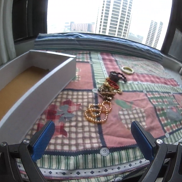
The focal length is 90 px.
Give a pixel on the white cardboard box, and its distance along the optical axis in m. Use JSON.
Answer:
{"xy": [29, 91], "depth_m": 0.200}

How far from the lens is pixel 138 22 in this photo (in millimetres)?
660

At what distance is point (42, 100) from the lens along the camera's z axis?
25.6cm

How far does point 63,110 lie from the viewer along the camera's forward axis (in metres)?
0.290

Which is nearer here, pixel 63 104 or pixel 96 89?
pixel 63 104

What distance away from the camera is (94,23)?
27.29 inches

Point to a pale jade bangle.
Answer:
(127, 70)

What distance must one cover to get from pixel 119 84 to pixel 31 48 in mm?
748

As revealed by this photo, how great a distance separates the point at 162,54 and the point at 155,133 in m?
0.928

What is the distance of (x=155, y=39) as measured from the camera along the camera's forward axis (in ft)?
2.496

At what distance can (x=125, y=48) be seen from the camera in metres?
0.694

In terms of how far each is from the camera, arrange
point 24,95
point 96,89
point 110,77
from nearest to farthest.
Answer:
1. point 24,95
2. point 96,89
3. point 110,77

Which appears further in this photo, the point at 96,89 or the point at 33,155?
the point at 96,89

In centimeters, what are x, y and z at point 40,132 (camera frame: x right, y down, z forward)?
(-5.1, 4.2, 7.9)

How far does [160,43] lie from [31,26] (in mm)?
1385

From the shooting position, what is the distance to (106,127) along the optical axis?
26.3 cm

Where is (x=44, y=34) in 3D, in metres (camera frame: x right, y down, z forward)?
(-0.396, -0.483, 0.619)

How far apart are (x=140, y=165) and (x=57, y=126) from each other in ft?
0.856

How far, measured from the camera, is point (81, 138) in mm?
226

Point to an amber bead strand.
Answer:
(98, 112)
